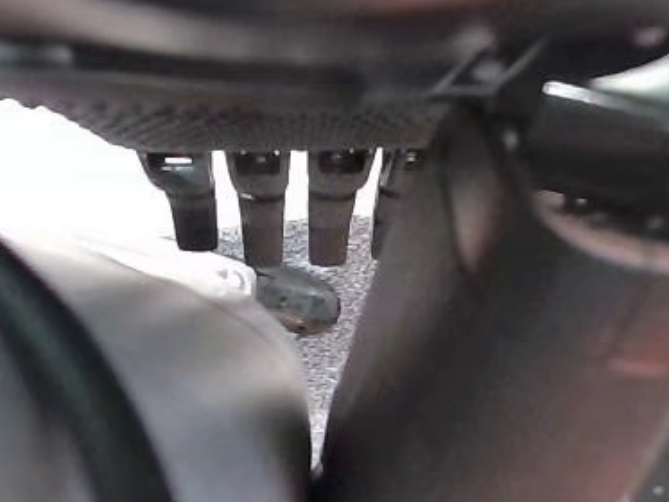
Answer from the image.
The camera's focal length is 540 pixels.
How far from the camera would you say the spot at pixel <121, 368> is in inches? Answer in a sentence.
The spot at pixel <121, 368> sits about 2.5 inches away.

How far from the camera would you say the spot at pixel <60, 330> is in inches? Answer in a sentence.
The spot at pixel <60, 330> sits about 2.3 inches away.

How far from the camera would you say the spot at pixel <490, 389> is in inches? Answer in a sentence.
The spot at pixel <490, 389> sits about 2.5 inches away.

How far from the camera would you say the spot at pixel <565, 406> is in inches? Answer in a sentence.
The spot at pixel <565, 406> sits about 2.4 inches away.

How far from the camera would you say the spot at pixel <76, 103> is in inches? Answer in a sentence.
The spot at pixel <76, 103> sits about 2.7 inches away.

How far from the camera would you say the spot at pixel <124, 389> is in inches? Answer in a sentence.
The spot at pixel <124, 389> sits about 2.4 inches away.

